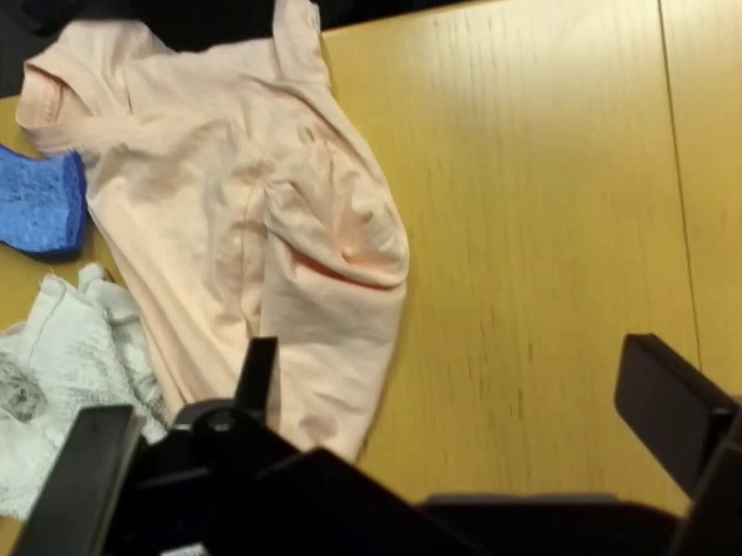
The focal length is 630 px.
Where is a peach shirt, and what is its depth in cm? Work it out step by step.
Pixel: (221, 182)
Endpoints: (122, 279), (382, 173)
Span in pixels = sqrt((382 - 122)^2 + (279 - 173)^2) = 281 px
Real span: about 18.3 cm
Depth = focal length * real span / span in pixels = 630 * 18.3 / 281 = 41.0 cm
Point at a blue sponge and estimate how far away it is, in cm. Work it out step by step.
Pixel: (8, 195)
Endpoints: (0, 242), (15, 152)
Span in pixels = sqrt((15 - 0)^2 + (242 - 152)^2) = 91 px
Real span: about 6.2 cm
Depth = focal length * real span / span in pixels = 630 * 6.2 / 91 = 42.9 cm
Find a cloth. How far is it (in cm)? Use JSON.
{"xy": [68, 363], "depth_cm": 38.8}
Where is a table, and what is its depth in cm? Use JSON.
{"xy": [521, 244], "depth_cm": 39.3}
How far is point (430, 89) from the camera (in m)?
0.393
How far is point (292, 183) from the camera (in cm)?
40.9
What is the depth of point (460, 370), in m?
0.405
